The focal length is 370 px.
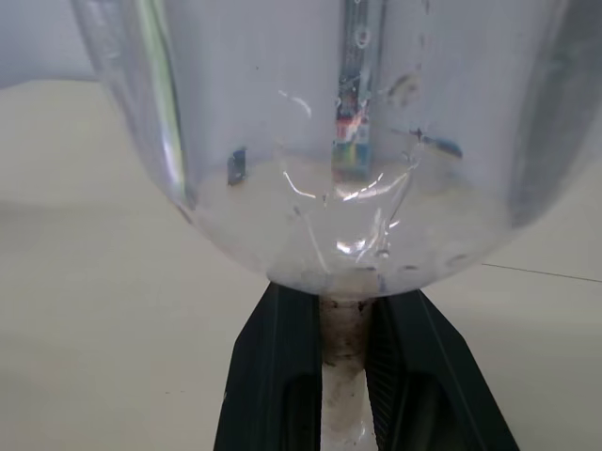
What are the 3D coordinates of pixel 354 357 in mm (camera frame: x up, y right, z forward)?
(-28, 12, 78)

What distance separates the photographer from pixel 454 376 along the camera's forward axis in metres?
0.061

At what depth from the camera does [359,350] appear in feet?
0.254

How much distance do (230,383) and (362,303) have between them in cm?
2.9

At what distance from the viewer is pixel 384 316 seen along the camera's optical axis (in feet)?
0.225

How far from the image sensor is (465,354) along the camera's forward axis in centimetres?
6.3

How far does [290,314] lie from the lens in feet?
0.216

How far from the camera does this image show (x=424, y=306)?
70mm

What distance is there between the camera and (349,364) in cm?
7.8

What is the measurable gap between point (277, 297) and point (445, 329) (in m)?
0.031

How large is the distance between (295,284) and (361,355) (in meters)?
0.023

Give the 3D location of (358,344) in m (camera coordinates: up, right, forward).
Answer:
(-0.025, 0.013, 0.077)

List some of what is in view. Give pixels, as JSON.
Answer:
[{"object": "bowl", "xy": [329, 140]}]

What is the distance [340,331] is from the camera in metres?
0.074

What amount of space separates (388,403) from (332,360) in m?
0.015
